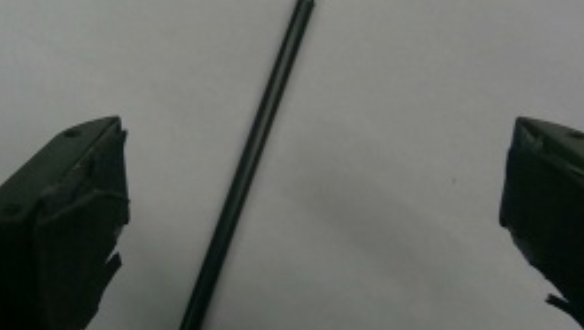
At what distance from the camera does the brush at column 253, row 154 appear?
around 15.3 cm
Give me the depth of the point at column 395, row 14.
around 16.2 cm
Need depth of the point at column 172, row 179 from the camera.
around 15.3 cm
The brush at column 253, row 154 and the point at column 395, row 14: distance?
around 6.6 cm
